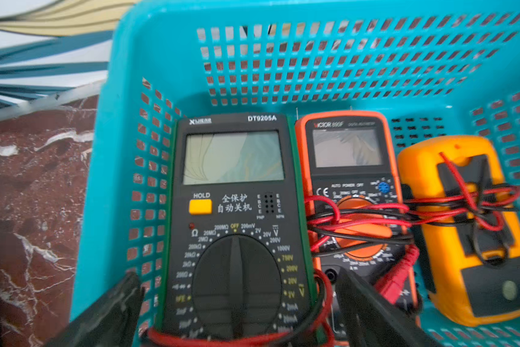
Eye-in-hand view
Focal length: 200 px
Query: Which side edge of the image is the yellow multimeter seen at (460, 234) not nearer to than the orange-cased multimeter seen at (349, 158), right or left?
Result: Left
Query: If you trim the photo inward from its left edge, which gets cut off first, the orange-cased multimeter seen at (349, 158) or the black green-edged multimeter seen at (232, 203)?
Result: The black green-edged multimeter
Query: In image pixel coordinates, with x growing rightward, does the yellow multimeter seen at (460, 234) have a larger x value than the black green-edged multimeter seen at (232, 203)?
Result: Yes
